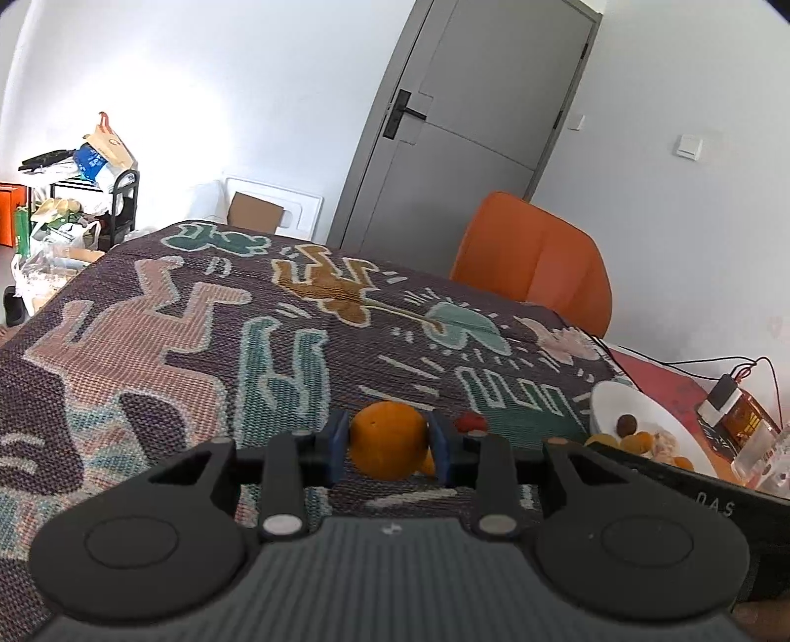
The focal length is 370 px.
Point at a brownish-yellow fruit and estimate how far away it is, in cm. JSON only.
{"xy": [388, 437], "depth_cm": 12.9}
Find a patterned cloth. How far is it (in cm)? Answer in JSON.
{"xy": [201, 331], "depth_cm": 26.0}
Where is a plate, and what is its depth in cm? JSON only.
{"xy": [612, 400], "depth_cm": 34.7}
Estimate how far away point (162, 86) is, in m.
1.149
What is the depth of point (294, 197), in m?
1.543
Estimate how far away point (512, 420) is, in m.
0.305
